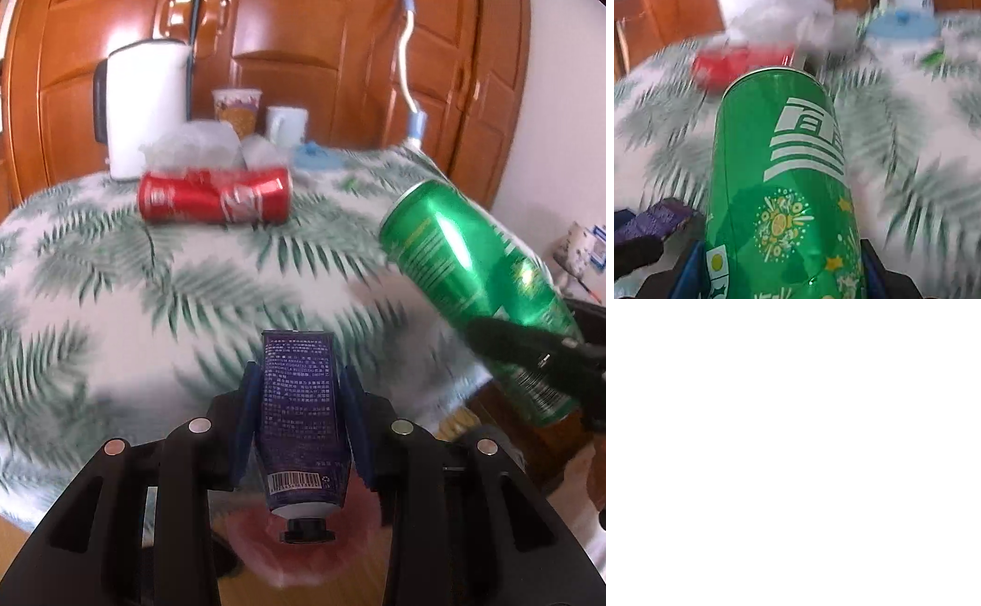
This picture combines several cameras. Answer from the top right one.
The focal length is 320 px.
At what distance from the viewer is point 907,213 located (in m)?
0.169

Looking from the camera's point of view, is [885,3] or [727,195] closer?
[727,195]

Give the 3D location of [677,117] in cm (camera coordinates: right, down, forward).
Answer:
(-13.2, -3.6, 33.0)

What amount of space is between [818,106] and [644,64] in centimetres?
60.0

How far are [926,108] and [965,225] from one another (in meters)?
0.124

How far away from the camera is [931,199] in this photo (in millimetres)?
173

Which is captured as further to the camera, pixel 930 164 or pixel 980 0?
pixel 980 0

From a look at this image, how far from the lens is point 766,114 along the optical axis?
0.114 metres

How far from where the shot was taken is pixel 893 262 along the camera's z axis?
152mm

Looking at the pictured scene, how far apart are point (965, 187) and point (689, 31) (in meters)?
0.680

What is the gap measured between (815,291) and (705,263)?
4.4 centimetres

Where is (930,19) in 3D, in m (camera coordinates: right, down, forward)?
(0.167, -0.162, 0.347)

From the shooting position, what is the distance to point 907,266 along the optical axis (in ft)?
0.489

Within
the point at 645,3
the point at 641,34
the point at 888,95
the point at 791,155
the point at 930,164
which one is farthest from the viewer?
the point at 641,34

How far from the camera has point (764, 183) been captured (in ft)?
0.320

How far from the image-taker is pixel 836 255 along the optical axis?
8.1 centimetres

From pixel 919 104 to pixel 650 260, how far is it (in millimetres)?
237

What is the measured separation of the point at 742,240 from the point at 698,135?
0.701 ft

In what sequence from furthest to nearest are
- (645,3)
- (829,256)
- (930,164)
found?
1. (645,3)
2. (930,164)
3. (829,256)

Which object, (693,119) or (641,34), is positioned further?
(641,34)

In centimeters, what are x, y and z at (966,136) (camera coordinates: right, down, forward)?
(12.6, -1.1, 21.1)

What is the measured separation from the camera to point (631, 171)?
26.1 centimetres

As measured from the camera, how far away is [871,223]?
0.557 ft
